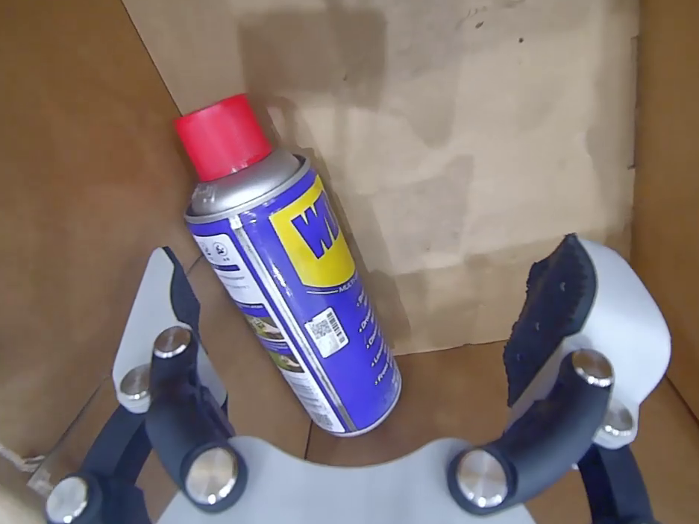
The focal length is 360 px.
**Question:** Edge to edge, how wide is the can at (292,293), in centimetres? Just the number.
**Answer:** 5.9

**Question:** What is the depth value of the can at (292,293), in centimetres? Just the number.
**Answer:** 16.0

